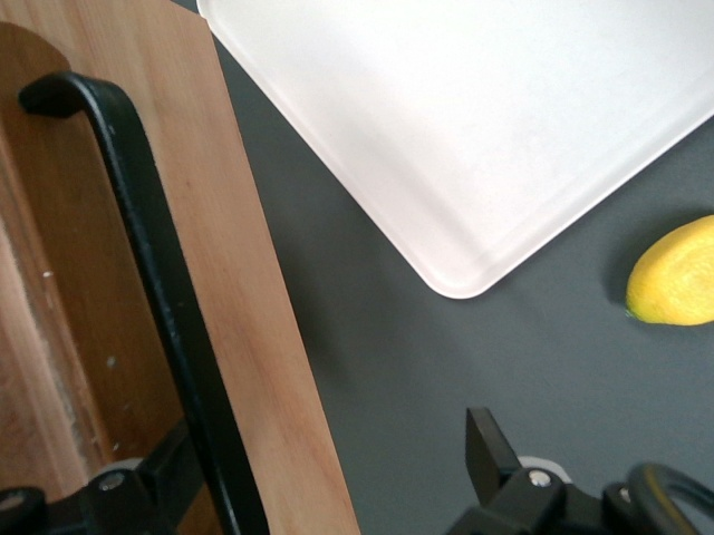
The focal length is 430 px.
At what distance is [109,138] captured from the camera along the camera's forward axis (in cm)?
11.1

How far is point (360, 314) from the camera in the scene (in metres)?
0.404

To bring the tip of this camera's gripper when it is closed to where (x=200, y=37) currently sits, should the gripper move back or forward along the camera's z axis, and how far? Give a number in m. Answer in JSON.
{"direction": "forward", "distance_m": 0.044}

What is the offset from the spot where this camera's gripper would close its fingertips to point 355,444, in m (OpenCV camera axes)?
(0.002, 0.127, 0.281)

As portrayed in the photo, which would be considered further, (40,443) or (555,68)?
(555,68)

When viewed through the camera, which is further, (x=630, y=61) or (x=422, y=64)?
(x=422, y=64)

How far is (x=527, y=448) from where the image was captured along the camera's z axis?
36.8cm

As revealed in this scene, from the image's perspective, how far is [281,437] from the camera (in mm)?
180

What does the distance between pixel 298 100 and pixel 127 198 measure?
30.2 centimetres

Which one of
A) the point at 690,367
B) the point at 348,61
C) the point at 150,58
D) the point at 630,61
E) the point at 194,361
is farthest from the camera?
the point at 348,61

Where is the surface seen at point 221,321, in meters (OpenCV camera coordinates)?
(-0.055, 0.021, 0.166)

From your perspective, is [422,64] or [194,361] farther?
[422,64]

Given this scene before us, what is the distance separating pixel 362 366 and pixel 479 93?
26.1cm

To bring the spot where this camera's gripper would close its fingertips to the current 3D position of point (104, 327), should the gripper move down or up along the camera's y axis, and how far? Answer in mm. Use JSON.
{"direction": "up", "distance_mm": 35}

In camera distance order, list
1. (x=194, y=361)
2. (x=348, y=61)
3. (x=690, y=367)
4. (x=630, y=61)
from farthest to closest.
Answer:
(x=348, y=61)
(x=690, y=367)
(x=630, y=61)
(x=194, y=361)

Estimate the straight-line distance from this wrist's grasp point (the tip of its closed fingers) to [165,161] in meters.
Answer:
0.114

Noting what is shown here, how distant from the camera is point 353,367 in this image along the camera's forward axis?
16.51 inches

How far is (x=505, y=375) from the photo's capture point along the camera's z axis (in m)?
0.362

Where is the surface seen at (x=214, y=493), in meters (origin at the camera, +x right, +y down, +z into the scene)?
(-0.041, 0.062, 0.117)

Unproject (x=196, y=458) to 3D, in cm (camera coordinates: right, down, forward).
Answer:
(-4.7, 5.5, 12.2)

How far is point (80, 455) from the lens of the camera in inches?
4.64

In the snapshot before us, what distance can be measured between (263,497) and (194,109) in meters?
0.160

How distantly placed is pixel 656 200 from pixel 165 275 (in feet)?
1.048

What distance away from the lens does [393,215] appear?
370 mm

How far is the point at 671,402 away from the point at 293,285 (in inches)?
12.93

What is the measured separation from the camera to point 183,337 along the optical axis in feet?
0.381

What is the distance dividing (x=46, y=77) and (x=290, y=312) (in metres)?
0.129
